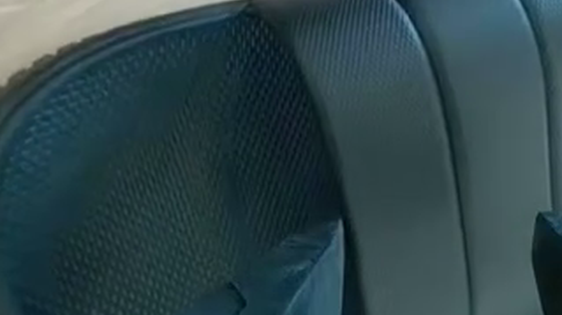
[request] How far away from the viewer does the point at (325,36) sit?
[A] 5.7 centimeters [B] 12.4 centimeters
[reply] B
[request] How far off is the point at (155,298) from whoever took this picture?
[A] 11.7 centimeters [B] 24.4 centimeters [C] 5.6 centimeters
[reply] A
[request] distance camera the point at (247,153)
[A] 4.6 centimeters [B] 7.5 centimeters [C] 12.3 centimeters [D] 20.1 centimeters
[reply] C
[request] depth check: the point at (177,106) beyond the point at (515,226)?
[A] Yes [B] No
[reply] B
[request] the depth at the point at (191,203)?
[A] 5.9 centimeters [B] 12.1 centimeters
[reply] B
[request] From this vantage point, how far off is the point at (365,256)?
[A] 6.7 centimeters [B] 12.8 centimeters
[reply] B
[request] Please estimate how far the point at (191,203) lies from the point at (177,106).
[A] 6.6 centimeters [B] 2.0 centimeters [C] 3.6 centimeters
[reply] B
